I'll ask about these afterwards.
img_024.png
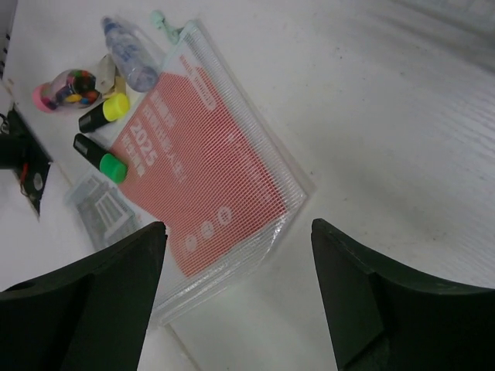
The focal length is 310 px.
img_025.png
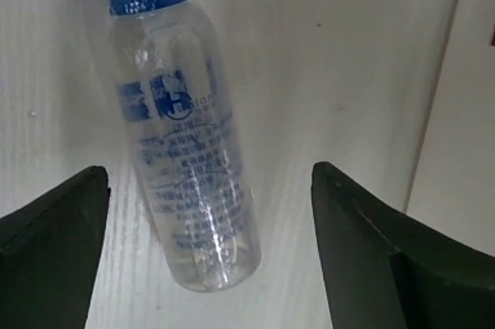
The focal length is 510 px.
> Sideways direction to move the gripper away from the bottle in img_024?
right
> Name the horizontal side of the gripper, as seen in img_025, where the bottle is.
left
